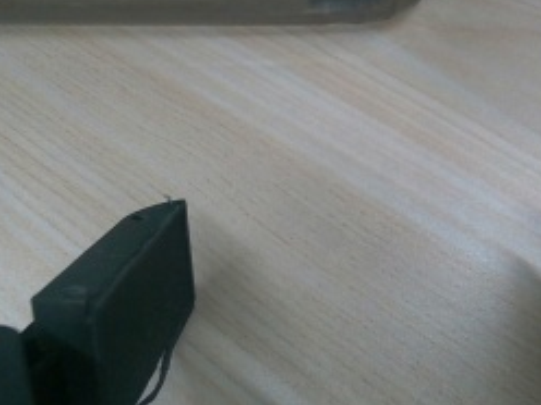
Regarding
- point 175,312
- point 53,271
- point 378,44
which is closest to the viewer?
point 175,312

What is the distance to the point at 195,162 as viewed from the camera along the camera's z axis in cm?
12.4

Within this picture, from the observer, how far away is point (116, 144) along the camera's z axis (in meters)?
0.129

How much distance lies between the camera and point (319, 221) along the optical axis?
0.112 metres

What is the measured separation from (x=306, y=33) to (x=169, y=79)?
42 millimetres

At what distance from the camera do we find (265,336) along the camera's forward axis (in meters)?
0.101

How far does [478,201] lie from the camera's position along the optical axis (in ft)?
0.357

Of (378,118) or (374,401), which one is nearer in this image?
(374,401)

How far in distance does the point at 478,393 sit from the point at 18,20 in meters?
0.165

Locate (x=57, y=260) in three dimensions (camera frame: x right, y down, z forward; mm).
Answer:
(-48, 13, 115)

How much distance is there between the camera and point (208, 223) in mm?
115

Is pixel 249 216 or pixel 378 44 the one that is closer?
pixel 249 216

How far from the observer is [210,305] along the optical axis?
0.105 meters

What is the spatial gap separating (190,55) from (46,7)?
0.171 feet

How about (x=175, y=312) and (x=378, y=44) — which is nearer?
(x=175, y=312)

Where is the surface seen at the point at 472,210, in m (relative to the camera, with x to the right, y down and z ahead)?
(0.048, 0.002, 0.108)

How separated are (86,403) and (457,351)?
68 millimetres

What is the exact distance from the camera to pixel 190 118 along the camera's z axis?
131mm

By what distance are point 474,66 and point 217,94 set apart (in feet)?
0.241

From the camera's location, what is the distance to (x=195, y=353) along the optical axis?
0.331ft

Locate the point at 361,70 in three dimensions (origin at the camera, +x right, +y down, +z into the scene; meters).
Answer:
(0.026, -0.038, 0.132)

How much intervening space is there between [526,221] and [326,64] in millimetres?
69

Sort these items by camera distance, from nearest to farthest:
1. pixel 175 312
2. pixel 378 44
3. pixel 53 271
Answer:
pixel 175 312 → pixel 53 271 → pixel 378 44
